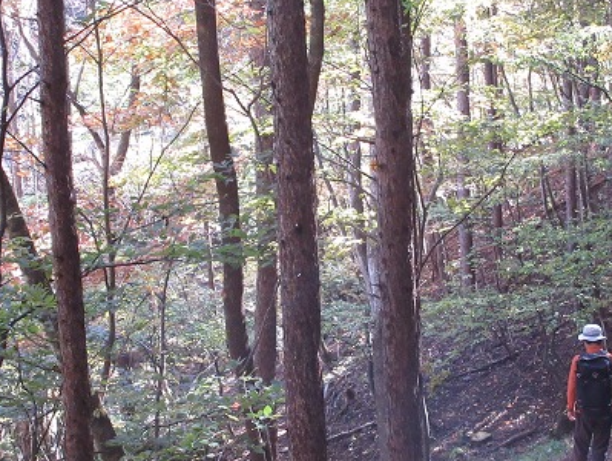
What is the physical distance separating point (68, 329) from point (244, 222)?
91.3 inches

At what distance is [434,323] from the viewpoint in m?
15.7

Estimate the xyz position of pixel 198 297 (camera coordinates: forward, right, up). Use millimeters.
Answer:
(21130, -2797, -1749)

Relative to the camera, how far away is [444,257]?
76.4 ft

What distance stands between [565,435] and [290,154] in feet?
33.2

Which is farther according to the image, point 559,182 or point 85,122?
point 559,182

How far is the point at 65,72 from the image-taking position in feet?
19.4

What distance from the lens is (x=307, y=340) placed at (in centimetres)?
557

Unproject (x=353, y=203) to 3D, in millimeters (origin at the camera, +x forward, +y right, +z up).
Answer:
(20037, 1193, 667)

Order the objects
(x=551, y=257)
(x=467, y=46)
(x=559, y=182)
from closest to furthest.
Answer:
(x=467, y=46) → (x=551, y=257) → (x=559, y=182)

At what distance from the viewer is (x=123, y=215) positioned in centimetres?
1271

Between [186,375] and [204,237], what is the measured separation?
1349 centimetres

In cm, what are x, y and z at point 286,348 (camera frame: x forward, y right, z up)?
(557, -14, -82)

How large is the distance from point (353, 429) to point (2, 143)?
1279 centimetres

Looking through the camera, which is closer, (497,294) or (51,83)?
(51,83)

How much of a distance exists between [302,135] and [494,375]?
13283 mm

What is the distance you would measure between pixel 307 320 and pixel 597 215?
36.6 feet

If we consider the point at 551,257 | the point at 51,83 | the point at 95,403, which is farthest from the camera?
the point at 551,257

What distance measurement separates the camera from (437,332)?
16271mm

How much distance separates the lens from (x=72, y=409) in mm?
5731

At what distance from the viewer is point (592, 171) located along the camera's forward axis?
60.2 ft

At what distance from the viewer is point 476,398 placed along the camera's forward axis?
1716 cm

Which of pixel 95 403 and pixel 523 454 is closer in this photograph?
pixel 95 403
